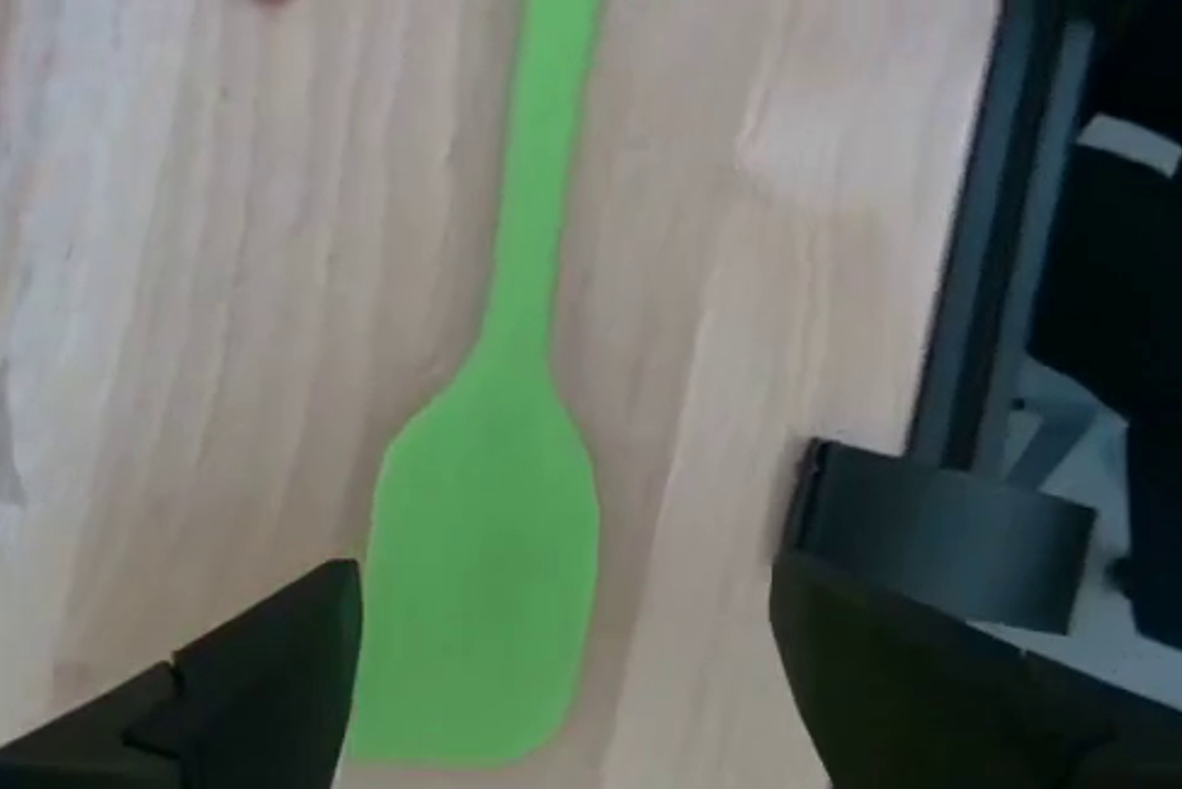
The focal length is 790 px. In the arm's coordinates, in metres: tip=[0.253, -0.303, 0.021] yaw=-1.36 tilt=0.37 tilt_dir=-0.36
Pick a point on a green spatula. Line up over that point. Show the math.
Green spatula: pixel (484, 549)
Going straight down, the gripper lands at: (540, 569)
Offset right in the picture: about -0.008 m
Offset up in the picture: about 0.004 m
Picture right, in the arm's axes = (cos(yaw), sin(yaw)) = (cos(-1.36), sin(-1.36)) = (0.209, -0.978)
Picture up, in the arm's axes = (-sin(yaw), cos(yaw)) = (0.978, 0.209)
Move = offset right * picture right + offset up * picture up = -0.008 * (0.209, -0.978) + 0.004 * (0.978, 0.209) = (0.002, 0.009) m
New position = tip + move = (0.253, -0.303) + (0.002, 0.009) = (0.255, -0.294) m
Length of the move = sqrt(0.002^2 + 0.009^2) = 0.009 m
Lined up already (within 0.02 m)? 0.009 < 0.02, so yes
